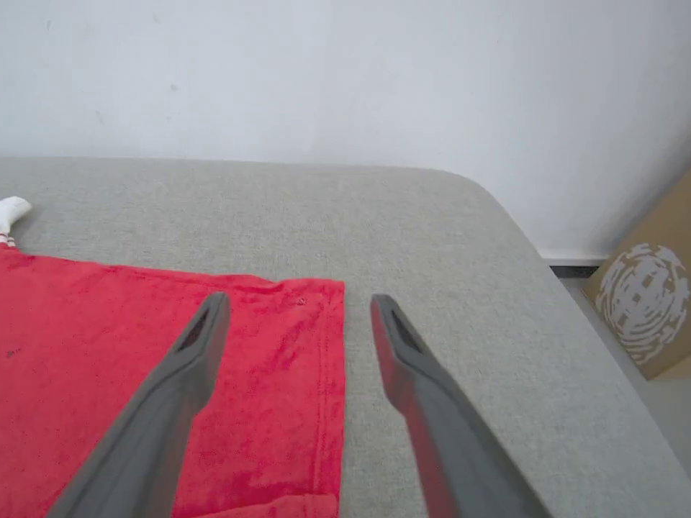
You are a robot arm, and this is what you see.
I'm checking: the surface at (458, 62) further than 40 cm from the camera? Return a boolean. true
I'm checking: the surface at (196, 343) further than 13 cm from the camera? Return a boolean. false
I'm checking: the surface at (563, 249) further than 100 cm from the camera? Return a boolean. false
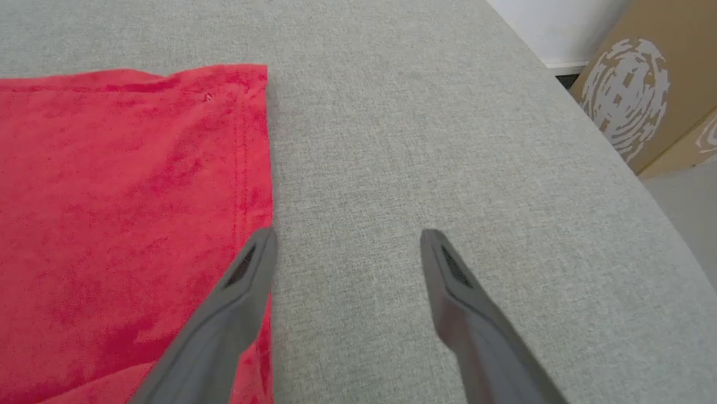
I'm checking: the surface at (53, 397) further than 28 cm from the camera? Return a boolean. false
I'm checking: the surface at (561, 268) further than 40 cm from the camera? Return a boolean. false
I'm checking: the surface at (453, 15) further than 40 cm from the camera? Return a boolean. false
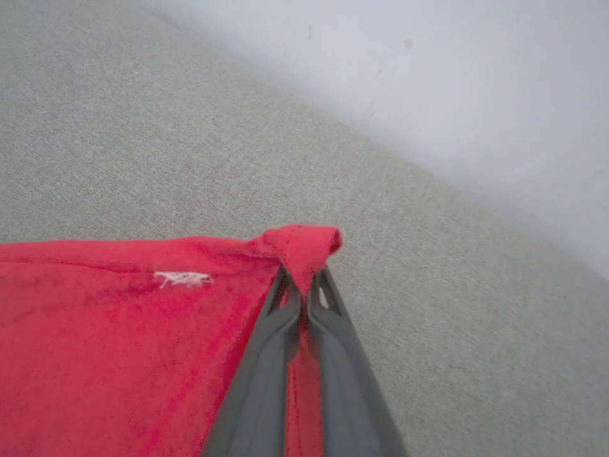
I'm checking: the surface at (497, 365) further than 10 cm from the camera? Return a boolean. true
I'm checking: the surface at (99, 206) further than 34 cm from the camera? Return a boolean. false
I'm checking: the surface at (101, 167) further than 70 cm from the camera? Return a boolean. false
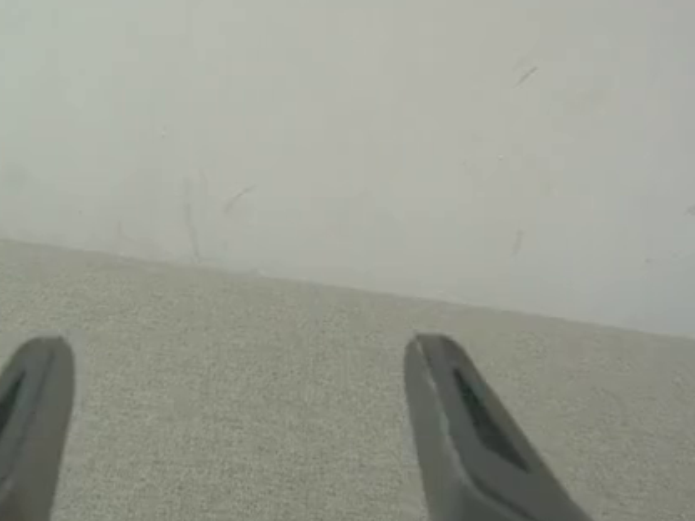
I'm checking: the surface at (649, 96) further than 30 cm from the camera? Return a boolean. true
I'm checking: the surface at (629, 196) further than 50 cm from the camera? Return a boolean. true
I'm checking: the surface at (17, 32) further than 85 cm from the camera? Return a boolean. false
